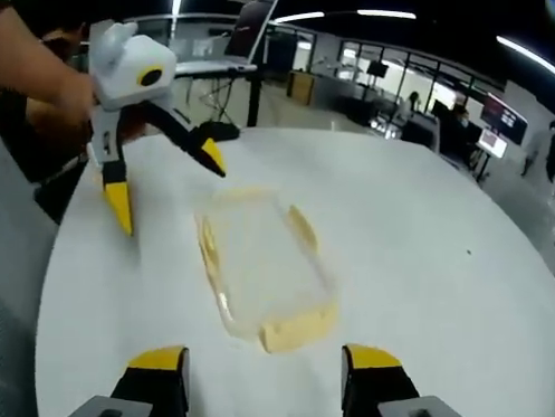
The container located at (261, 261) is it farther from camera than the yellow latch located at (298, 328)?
yes

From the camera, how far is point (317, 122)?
It's about 370.7 centimetres away.

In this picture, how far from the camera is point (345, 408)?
The depth is 6.5 centimetres.

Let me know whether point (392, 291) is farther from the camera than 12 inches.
no

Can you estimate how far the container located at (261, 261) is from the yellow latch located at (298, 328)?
I get 8.0 centimetres.

